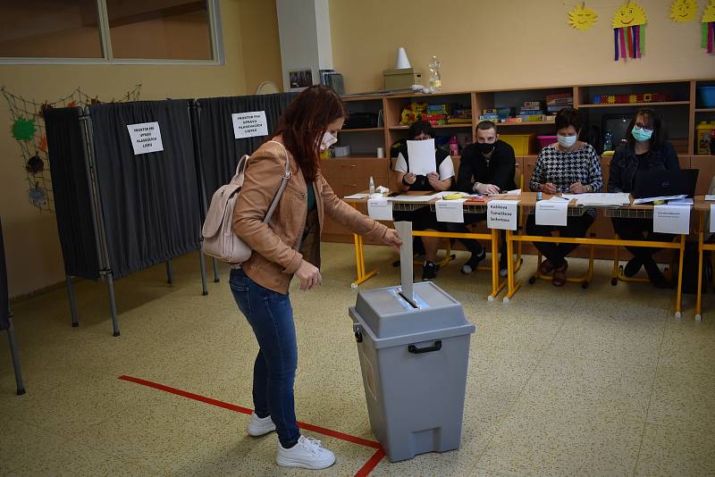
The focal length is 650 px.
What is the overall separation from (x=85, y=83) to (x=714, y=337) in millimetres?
4889

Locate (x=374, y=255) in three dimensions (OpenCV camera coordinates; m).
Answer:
(0.15, 0.15, 5.73)

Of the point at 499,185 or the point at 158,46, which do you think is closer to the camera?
the point at 499,185

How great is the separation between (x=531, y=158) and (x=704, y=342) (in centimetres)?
223

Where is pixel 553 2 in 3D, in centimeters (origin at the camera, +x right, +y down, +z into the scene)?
(163, -196, 538)

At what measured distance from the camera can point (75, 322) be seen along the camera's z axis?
4.41m

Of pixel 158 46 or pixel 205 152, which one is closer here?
pixel 205 152

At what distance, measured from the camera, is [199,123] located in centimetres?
479

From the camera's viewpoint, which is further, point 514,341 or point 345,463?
point 514,341

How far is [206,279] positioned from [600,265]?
10.1 ft

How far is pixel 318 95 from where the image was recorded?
2205 millimetres

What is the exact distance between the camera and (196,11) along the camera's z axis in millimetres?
6418

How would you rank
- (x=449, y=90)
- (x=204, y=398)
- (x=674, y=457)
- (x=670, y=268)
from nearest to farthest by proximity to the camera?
(x=674, y=457) → (x=204, y=398) → (x=670, y=268) → (x=449, y=90)

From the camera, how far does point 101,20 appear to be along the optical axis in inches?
214

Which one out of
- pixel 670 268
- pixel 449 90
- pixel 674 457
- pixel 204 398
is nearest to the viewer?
pixel 674 457

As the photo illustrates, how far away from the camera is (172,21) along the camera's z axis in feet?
20.2

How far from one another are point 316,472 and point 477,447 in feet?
2.15

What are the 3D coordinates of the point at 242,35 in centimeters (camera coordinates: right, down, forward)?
(-121, -214, 682)

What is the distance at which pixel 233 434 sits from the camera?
2855mm

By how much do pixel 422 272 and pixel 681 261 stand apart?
1918 millimetres

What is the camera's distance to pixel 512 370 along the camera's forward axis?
332cm

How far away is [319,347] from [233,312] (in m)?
0.97

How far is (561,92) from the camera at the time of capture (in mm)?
5461
